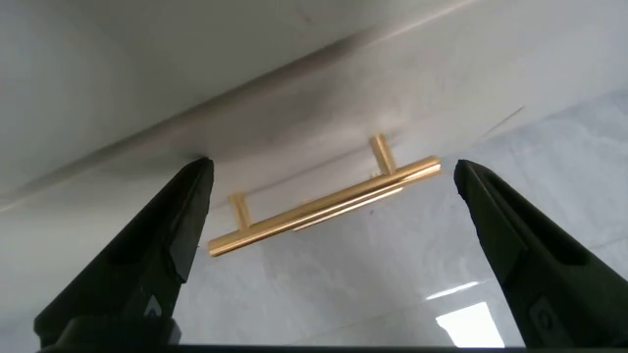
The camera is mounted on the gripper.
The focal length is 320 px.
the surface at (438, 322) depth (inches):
24.7
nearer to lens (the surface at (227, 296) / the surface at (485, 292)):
surface at (485, 292)
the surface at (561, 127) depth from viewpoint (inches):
24.5
